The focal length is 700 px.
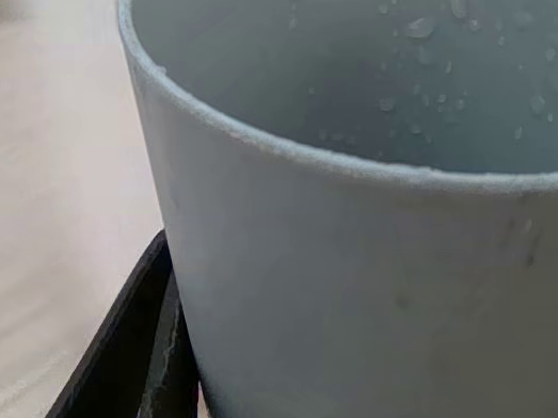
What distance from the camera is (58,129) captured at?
59.9 cm

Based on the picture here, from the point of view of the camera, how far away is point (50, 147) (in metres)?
0.574

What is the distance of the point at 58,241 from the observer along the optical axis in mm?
459

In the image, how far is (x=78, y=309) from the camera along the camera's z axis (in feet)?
1.289

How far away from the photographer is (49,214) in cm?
49.0

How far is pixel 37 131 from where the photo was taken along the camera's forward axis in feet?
1.970

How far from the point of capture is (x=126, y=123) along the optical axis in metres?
0.598

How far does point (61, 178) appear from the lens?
1.732 feet

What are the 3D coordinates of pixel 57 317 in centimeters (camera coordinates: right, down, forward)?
(-12.3, 6.1, 38.9)

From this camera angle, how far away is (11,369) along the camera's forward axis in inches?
13.90
